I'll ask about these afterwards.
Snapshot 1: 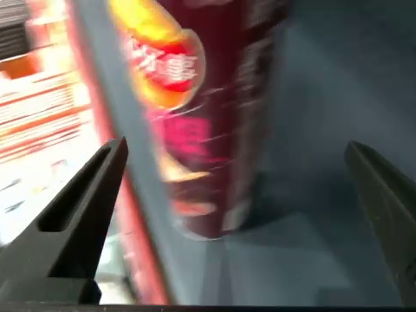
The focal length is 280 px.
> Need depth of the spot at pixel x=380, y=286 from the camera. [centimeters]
21
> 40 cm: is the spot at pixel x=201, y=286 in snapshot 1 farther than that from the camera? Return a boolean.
false
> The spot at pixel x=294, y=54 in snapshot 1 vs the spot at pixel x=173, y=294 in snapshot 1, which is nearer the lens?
spot at pixel x=173, y=294 in snapshot 1
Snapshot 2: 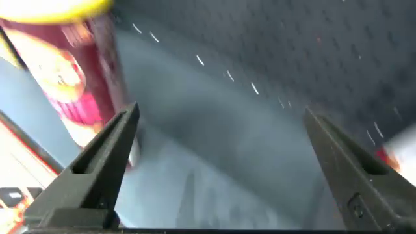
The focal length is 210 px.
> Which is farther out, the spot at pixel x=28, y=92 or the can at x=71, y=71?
spot at pixel x=28, y=92
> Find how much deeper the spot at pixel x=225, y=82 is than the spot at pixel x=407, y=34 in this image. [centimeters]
17
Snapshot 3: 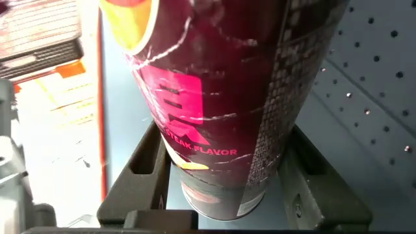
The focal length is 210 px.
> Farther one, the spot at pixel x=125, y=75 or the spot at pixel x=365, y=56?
spot at pixel x=125, y=75
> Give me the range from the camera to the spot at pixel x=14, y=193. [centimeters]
34
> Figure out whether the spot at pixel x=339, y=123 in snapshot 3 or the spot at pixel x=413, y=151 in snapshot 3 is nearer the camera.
spot at pixel x=413, y=151 in snapshot 3
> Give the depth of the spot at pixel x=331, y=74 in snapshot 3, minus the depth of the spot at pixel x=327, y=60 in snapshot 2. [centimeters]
-4
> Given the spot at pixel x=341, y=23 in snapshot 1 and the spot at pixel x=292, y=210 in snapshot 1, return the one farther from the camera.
spot at pixel x=341, y=23 in snapshot 1
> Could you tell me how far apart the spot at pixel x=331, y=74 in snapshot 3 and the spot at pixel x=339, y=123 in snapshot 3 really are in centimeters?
6
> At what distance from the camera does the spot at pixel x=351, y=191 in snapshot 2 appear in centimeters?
8
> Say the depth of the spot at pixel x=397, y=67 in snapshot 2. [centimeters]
26
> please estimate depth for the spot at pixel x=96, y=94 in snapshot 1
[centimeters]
33
